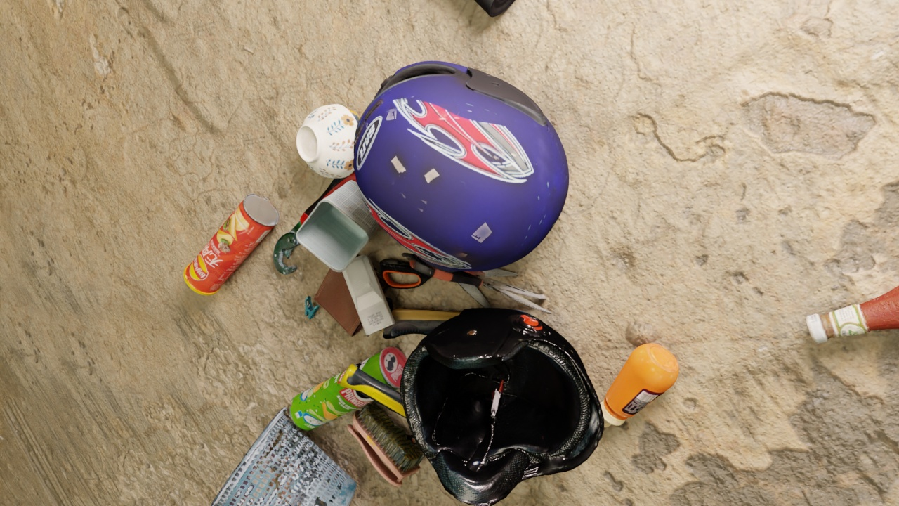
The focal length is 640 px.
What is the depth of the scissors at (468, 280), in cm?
90.3
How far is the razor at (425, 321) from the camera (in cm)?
102.1
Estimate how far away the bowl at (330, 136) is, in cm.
98.2
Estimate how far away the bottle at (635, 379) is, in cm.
89.1
